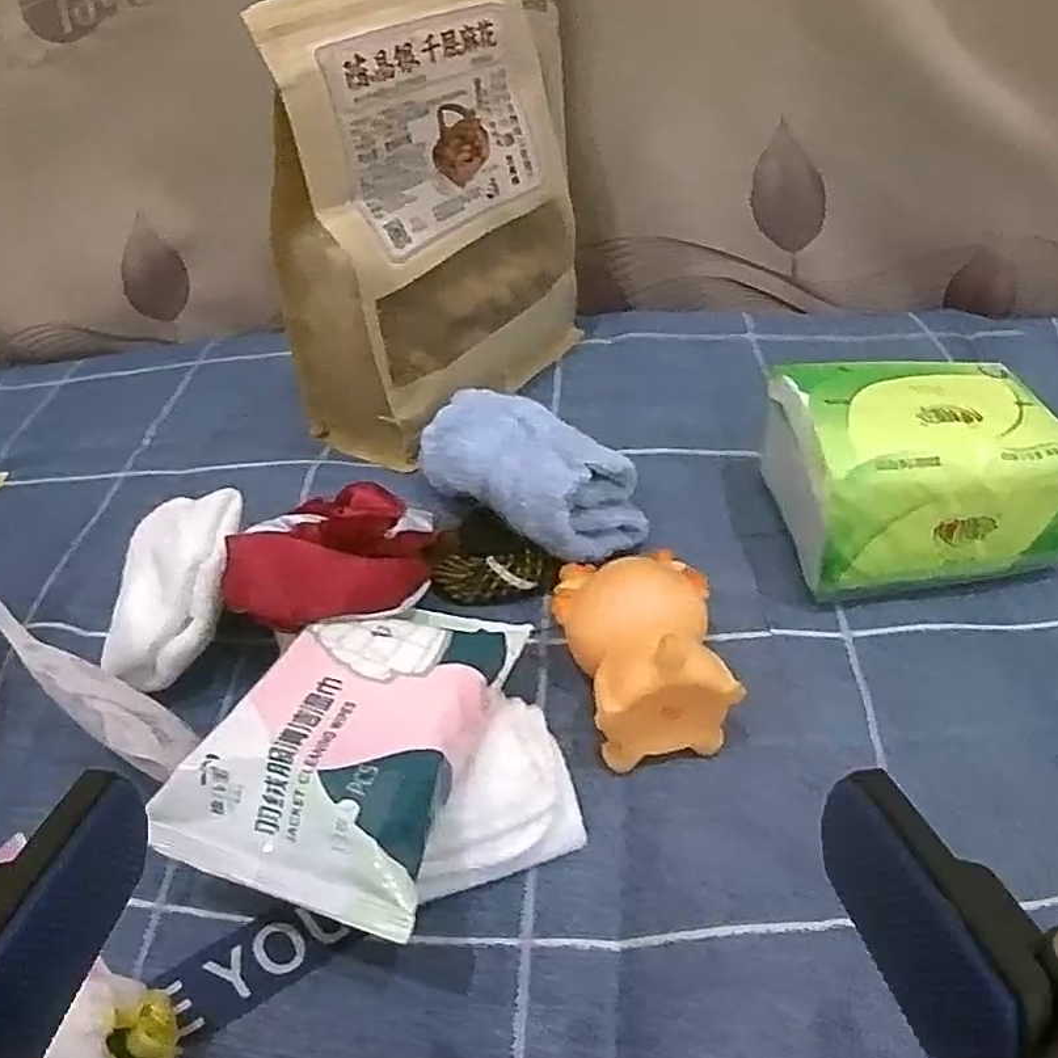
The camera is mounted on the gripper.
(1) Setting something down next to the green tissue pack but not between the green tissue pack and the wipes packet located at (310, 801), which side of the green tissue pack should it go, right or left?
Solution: right
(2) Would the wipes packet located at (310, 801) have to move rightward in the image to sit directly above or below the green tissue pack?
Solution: yes
